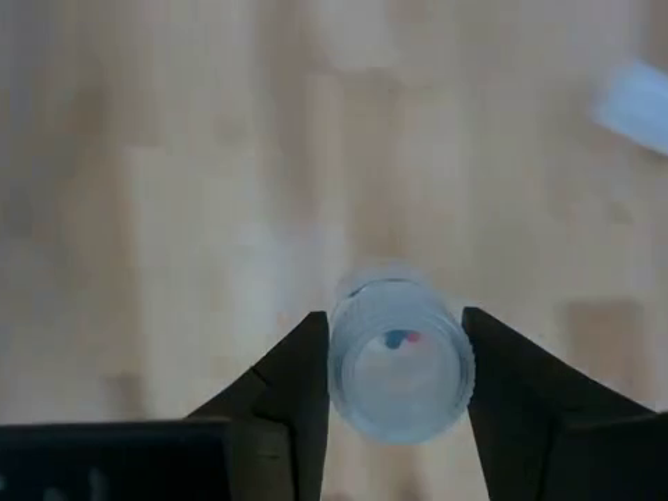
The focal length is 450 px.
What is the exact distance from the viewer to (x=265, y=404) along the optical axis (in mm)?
63

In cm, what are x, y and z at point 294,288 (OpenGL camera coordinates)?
(-2.4, -2.4, -28.1)

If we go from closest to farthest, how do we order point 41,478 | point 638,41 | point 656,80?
point 41,478
point 656,80
point 638,41

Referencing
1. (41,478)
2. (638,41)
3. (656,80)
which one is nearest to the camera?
(41,478)

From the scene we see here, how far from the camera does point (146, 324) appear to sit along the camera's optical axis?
299 millimetres

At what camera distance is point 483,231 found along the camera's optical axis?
0.853 ft

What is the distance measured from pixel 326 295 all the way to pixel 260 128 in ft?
0.360

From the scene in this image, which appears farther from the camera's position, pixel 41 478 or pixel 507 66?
pixel 507 66

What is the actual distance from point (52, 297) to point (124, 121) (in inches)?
5.07

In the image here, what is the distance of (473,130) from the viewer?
0.844 ft

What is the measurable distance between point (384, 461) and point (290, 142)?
0.675 feet

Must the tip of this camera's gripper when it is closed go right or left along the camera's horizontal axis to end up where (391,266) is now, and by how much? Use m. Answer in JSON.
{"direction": "right", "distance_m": 0.021}

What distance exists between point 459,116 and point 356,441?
0.207 meters

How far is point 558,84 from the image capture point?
248 millimetres

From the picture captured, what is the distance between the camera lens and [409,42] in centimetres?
26.0

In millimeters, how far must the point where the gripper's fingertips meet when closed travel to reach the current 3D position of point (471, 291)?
168

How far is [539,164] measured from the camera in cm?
25.2

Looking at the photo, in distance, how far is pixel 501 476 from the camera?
0.077 m

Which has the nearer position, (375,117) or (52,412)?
(375,117)

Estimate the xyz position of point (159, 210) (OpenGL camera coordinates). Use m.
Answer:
(-0.112, 0.025, -0.293)

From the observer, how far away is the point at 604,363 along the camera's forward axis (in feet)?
0.829

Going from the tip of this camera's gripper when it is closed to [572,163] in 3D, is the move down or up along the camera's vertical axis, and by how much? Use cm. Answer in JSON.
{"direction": "up", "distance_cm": 6.9}

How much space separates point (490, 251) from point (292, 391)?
0.711 feet

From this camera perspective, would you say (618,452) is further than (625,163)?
No

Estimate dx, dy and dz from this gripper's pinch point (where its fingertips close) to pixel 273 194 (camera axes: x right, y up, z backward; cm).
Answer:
(-5.1, 5.5, -17.1)

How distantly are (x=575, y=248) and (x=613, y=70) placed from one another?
100 mm

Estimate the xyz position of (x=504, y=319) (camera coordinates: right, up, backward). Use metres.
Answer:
(0.100, -0.040, -0.261)
